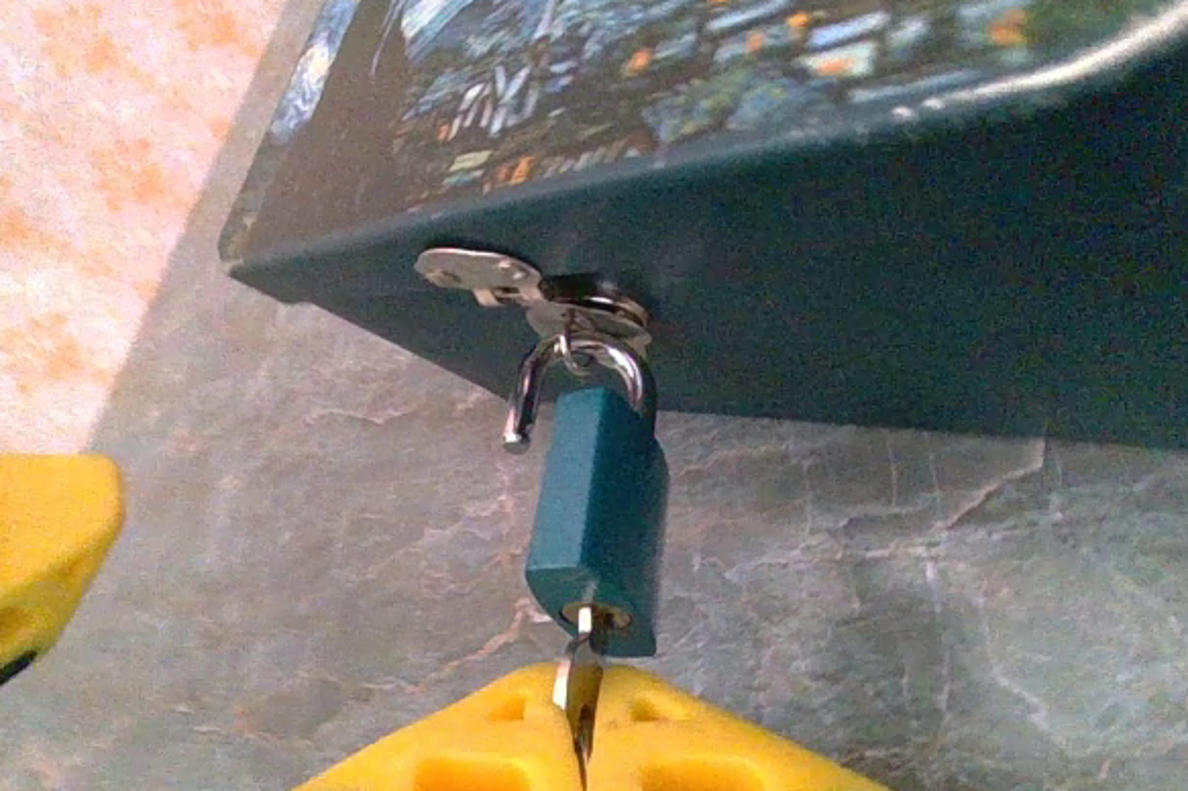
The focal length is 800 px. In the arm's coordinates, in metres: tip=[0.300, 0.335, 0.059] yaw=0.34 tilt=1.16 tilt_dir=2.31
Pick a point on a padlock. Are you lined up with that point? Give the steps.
Padlock: pixel (602, 504)
Going straight down, the gripper lands at: (786, 754)
Error right in the picture ≈ 0.011 m (measured in the arm's xy plane; from this camera angle, the point appears left of the landing spot)
Error up in the picture ≈ 0.018 m
Picture right, in the arm's axes = (cos(yaw), sin(yaw)) = (cos(0.34), sin(0.34)) = (0.943, 0.333)
Picture up, in the arm's axes = (-sin(yaw), cos(yaw)) = (-0.333, 0.943)
Move = error right * picture right + error up * picture up = 0.011 * (0.943, 0.333) + 0.018 * (-0.333, 0.943) = (0.004, 0.021) m
New position = tip + move = (0.300, 0.335) + (0.004, 0.021) = (0.304, 0.356) m
Distance to move = sqrt(0.004^2 + 0.021^2) = 0.021 m
Lined up (within 0.02 m)? 0.021 >= 0.02, so no
